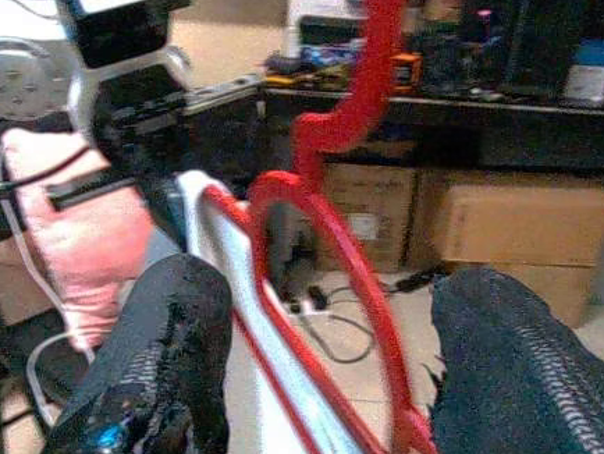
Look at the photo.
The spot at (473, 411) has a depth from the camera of 3 inches.
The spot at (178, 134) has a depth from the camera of 11 inches.
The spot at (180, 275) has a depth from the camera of 3 inches.
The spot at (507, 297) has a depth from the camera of 3 inches.
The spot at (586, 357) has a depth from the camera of 3 inches.
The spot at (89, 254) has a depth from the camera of 35 inches.
